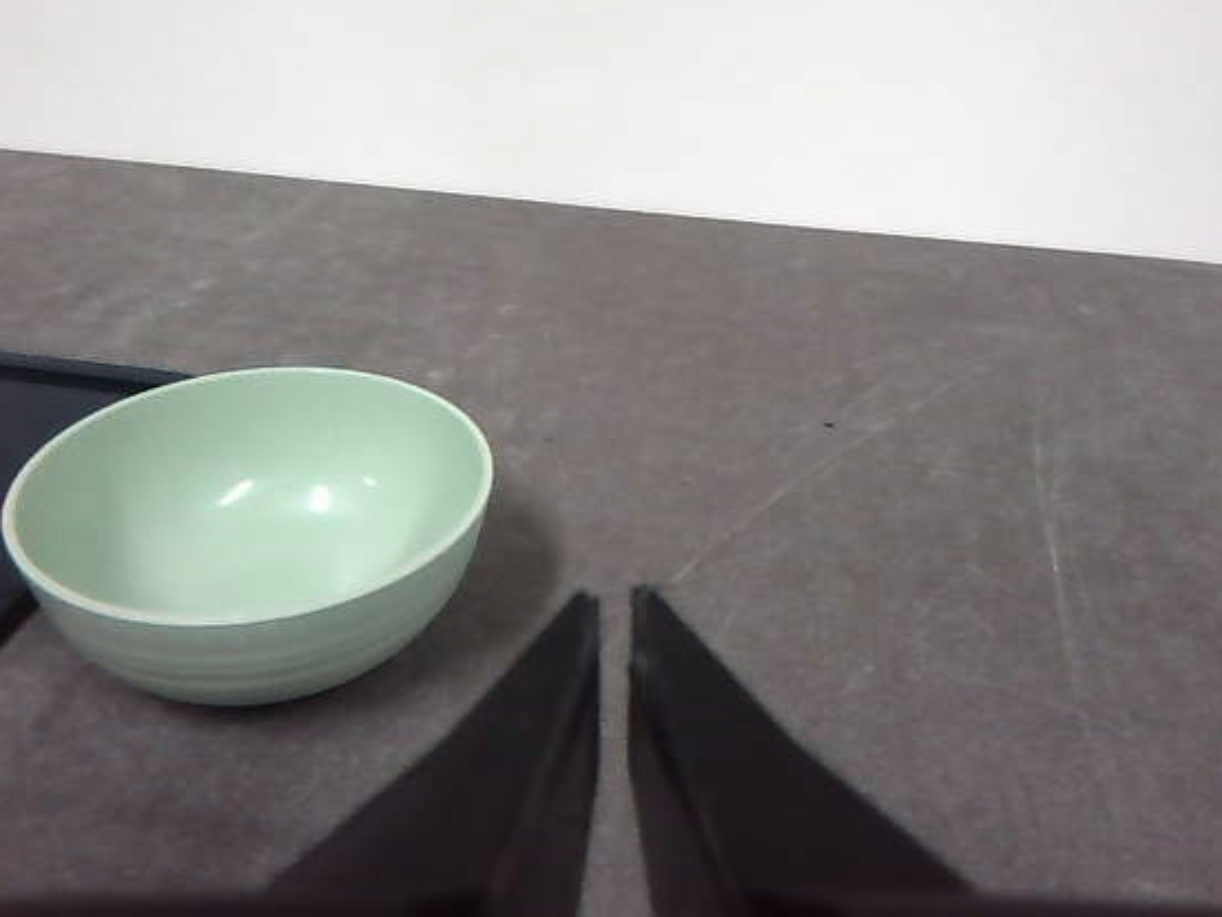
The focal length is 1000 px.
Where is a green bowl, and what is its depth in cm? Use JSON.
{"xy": [242, 534], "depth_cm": 35.7}
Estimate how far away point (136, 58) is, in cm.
72.2
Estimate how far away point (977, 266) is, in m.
0.675
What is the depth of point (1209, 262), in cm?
70.7
